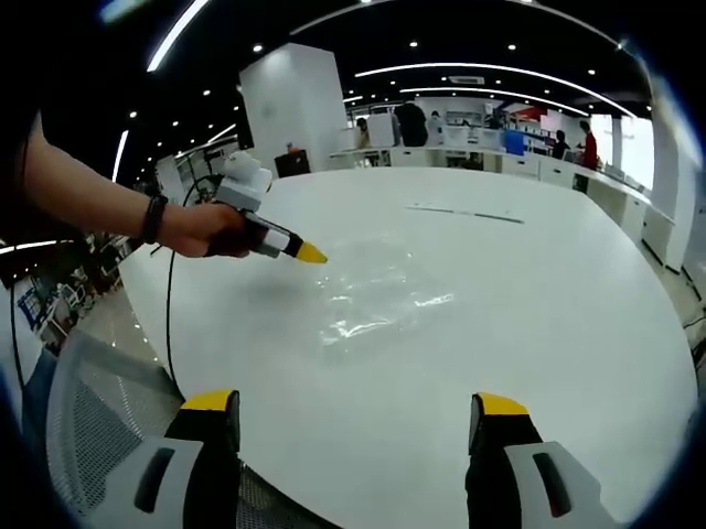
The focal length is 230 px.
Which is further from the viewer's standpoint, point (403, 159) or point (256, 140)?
point (256, 140)

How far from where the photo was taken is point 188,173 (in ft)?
14.210

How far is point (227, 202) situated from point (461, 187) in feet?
2.205

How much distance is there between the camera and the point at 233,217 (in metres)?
0.266

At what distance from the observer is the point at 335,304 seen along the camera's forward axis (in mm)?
297

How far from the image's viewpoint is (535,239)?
1.143 feet

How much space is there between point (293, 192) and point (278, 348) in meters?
0.819

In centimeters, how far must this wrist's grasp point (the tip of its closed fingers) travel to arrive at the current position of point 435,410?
8.7

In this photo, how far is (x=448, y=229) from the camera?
420 mm

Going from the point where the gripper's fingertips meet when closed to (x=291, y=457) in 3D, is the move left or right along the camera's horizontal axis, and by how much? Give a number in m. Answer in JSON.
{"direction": "left", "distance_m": 0.062}

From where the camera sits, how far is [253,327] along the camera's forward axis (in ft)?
0.933

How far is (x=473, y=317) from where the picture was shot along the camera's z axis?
0.239 m

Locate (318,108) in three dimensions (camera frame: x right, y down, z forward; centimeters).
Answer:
(-42.0, -205.7, 220.1)

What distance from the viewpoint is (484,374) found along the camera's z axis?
0.593ft

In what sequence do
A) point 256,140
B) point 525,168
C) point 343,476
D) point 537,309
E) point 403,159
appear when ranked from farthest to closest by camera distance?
point 256,140, point 403,159, point 525,168, point 537,309, point 343,476

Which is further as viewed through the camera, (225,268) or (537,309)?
(225,268)

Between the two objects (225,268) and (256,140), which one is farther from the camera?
(256,140)

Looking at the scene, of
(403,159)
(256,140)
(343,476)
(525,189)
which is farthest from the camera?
(256,140)

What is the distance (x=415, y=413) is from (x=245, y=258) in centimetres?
43.7

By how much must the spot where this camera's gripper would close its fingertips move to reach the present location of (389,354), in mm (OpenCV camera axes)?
(25, 18, 95)

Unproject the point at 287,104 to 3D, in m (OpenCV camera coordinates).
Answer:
(-0.778, -2.083, 2.081)

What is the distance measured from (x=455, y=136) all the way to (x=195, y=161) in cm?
585.8

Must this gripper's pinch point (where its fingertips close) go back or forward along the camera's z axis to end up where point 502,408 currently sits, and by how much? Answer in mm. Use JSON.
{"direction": "back", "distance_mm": 53}

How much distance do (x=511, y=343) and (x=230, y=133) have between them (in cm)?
656.3

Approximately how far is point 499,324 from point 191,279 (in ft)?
1.883

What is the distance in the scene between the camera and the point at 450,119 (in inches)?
175.27

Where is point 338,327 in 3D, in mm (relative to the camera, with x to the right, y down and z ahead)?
(-18, 54, 265)
